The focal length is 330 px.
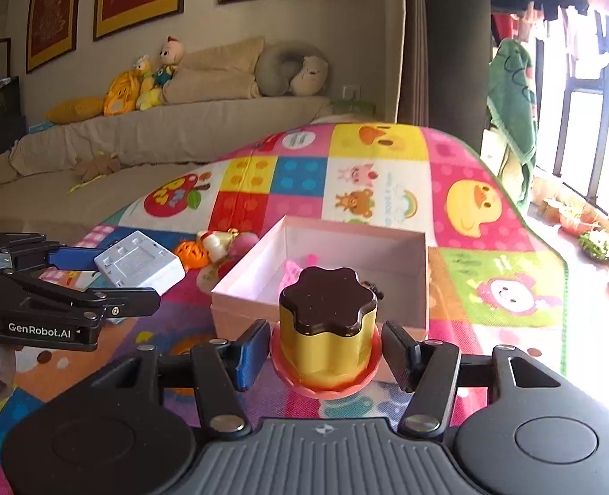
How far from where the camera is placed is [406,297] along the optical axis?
0.396 m

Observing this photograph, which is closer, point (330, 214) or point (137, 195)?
point (330, 214)

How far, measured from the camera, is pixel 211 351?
8.9 cm

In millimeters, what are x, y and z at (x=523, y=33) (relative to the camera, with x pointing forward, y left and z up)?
(1638, -1575, 1587)

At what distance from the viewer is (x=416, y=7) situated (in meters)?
0.710

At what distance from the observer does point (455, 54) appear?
879 millimetres

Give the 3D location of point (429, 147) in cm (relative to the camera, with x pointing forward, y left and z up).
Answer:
(62.8, -25.7, 20.9)

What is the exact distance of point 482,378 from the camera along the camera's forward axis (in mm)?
80

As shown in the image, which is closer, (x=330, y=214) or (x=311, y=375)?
(x=311, y=375)

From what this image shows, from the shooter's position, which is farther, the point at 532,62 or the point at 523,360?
the point at 532,62

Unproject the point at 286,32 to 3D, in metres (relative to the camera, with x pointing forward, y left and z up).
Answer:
(1.287, 0.098, 0.986)

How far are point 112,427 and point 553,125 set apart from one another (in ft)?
11.792

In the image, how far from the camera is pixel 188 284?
43.3cm

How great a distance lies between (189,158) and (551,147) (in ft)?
10.441

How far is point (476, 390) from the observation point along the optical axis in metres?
0.258

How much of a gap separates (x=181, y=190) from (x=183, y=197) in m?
0.026

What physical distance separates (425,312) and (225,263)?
284 millimetres

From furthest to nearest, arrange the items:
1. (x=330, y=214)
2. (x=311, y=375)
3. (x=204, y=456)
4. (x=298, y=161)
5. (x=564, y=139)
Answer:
(x=564, y=139)
(x=298, y=161)
(x=330, y=214)
(x=311, y=375)
(x=204, y=456)

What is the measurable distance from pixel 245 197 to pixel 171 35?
55.63 inches

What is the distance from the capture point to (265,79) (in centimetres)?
126.6

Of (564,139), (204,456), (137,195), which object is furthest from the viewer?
(564,139)

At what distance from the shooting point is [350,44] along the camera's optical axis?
4.120 ft

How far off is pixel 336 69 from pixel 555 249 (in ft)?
3.937
